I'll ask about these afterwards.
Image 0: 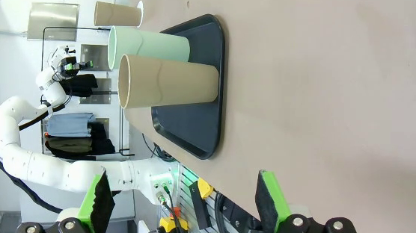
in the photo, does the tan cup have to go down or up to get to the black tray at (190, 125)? down
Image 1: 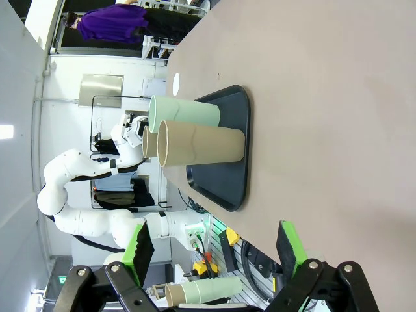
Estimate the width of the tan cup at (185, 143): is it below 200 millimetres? Yep
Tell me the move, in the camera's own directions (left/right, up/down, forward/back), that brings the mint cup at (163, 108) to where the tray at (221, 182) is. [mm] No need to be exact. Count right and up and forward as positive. (124, -159, 61)
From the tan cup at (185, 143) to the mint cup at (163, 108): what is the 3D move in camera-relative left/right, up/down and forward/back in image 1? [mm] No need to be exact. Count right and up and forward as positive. (-56, 82, 92)
